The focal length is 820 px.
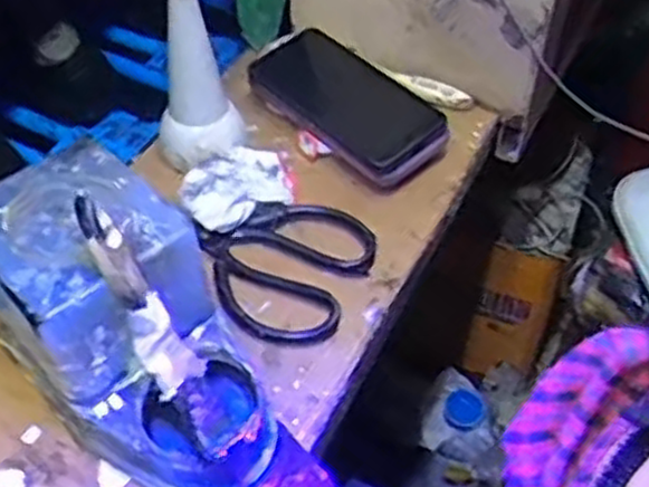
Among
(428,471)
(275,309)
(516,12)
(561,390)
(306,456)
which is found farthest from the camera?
(428,471)

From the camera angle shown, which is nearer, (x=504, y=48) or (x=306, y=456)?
(x=306, y=456)

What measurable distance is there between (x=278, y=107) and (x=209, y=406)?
303mm

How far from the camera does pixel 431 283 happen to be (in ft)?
3.761

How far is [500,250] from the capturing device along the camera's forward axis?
1.079m

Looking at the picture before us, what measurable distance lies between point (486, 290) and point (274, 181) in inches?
23.32

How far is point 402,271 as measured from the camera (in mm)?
569

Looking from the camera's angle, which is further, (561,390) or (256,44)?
(256,44)

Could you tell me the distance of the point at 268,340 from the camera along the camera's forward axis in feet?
1.737

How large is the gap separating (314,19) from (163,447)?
1.367 ft

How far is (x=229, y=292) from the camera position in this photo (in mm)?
551

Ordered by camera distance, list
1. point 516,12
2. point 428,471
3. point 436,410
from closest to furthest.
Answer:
point 516,12
point 436,410
point 428,471

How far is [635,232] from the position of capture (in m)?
0.780

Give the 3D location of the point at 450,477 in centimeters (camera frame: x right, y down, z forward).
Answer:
(17.0, 31.6, 110.0)

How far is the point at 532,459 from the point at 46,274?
265 mm

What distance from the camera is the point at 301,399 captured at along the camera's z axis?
0.507 metres

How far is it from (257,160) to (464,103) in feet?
0.595

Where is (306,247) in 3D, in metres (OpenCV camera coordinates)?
(-0.013, 0.003, 0.580)

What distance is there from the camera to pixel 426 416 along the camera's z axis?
3.510 feet

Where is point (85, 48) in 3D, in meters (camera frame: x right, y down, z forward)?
(-0.217, -0.177, 0.748)

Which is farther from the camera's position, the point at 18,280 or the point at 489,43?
the point at 489,43

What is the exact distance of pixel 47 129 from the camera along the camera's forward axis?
71.3cm

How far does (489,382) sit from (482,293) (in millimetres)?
190
